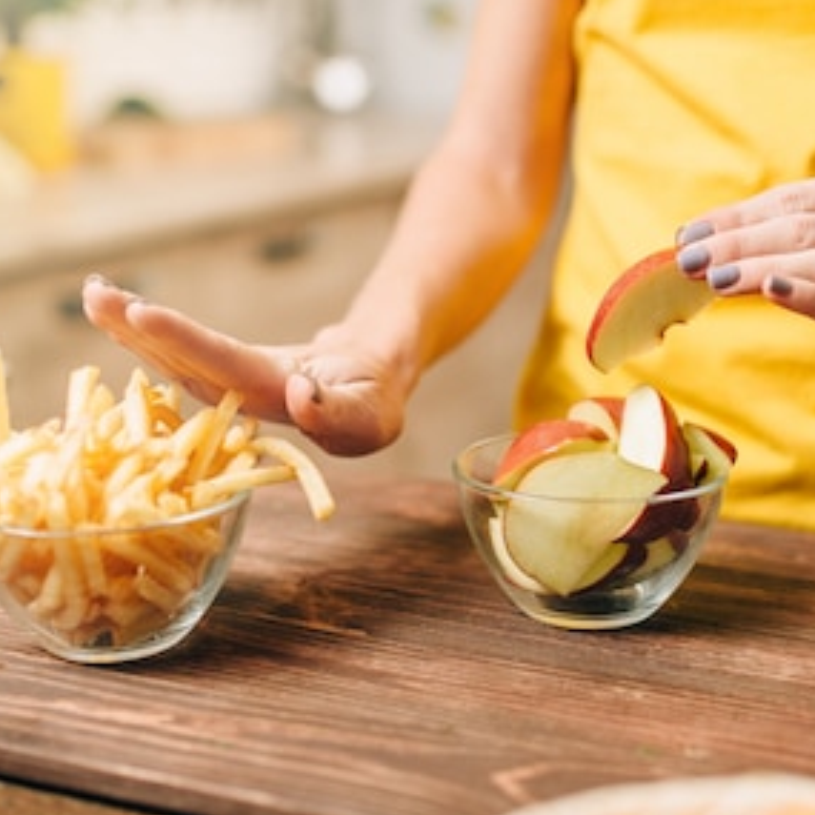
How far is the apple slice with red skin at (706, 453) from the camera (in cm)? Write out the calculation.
Opposite edges: (696, 423), (696, 486)
Physical size ≈ 3.5 cm
Apparent size = 486 - 423 = 63 px
Focal length ≈ 1630 px
Depth = focal length × physical size / apparent size = 1630 × 3.5 / 63 = 90.6 cm
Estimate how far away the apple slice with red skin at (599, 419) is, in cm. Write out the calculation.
Opposite edges: (567, 416), (621, 416)
Physical size ≈ 3.1 cm
Apparent size = 621 - 567 = 54 px
Depth = focal length × physical size / apparent size = 1630 × 3.1 / 54 = 93.6 cm
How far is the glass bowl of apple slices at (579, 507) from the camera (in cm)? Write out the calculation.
Opposite edges: (454, 464), (734, 464)
Physical size ≈ 15.0 cm
Apparent size = 734 - 454 = 280 px
Depth = focal length × physical size / apparent size = 1630 × 15.0 / 280 = 87.3 cm
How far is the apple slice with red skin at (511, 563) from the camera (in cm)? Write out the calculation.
Opposite edges: (490, 517), (538, 593)
Physical size ≈ 4.9 cm
Apparent size = √((538 - 490)² + (593 - 517)²) = 90 px
Depth = focal length × physical size / apparent size = 1630 × 4.9 / 90 = 88.7 cm
